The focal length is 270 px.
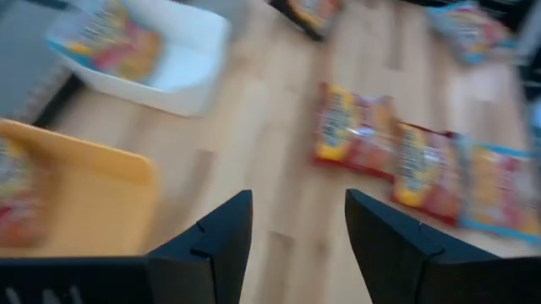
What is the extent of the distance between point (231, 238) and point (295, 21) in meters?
0.499

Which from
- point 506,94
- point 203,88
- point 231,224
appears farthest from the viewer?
point 506,94

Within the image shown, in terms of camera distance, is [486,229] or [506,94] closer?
[486,229]

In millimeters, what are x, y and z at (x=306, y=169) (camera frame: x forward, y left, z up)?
(396, -48, -21)

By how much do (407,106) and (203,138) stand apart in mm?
351

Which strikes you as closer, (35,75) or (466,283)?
(466,283)

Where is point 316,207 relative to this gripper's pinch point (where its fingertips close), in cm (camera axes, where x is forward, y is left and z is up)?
(26.2, -4.9, -5.2)

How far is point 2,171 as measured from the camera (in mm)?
269

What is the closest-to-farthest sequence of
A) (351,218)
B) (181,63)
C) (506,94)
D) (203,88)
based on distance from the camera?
(351,218), (203,88), (181,63), (506,94)

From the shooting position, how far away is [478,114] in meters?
0.490

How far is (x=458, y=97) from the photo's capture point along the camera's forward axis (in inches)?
19.75

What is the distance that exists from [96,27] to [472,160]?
0.553 metres

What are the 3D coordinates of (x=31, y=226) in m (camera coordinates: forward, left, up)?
(0.284, 0.253, -0.076)

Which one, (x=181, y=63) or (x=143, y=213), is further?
(x=181, y=63)

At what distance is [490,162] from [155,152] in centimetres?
47.2

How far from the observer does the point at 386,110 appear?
419mm

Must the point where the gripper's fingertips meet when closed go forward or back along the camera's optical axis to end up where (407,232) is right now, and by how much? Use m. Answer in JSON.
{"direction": "back", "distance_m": 0.040}

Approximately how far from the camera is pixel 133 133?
0.384 metres

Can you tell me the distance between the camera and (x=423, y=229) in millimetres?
71

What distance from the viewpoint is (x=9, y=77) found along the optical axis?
1.335 feet

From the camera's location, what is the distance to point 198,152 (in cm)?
38.7

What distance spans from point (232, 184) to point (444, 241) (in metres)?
0.322

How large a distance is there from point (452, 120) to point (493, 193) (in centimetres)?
15.5

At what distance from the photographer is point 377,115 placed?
1.351 ft

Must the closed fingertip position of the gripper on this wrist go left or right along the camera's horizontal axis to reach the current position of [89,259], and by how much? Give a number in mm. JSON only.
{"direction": "left", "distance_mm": 34}

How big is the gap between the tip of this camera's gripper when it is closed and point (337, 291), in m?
0.270

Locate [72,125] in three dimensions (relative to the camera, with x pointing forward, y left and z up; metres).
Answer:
(0.375, 0.278, 0.041)
